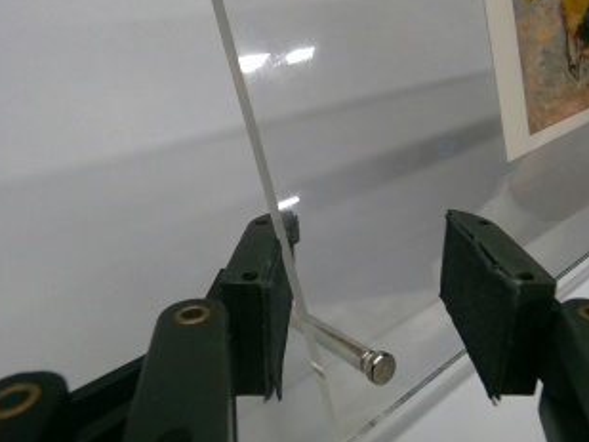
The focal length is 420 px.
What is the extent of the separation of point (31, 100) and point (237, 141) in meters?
0.094

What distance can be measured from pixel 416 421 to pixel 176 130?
16.0cm

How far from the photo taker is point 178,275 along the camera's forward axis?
0.154 meters

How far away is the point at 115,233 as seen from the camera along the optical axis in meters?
0.160

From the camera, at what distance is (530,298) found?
0.220 ft

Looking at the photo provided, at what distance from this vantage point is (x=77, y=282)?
0.146 m

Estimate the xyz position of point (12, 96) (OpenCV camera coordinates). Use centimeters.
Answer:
(-12.7, -5.7, 19.6)

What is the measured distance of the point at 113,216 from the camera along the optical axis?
165 mm

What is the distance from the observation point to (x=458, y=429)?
13.5 cm

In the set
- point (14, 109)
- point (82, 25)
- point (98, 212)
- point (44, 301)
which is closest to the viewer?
point (44, 301)

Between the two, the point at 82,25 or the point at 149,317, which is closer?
the point at 149,317

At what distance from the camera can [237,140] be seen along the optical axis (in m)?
0.203

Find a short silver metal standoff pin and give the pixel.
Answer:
(353,347)

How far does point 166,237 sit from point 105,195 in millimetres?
32

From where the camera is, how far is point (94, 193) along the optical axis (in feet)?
0.558

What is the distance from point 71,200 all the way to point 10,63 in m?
0.095

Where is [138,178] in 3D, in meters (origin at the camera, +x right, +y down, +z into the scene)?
(-0.065, -0.018, 0.178)

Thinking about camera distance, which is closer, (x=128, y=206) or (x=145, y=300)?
(x=145, y=300)
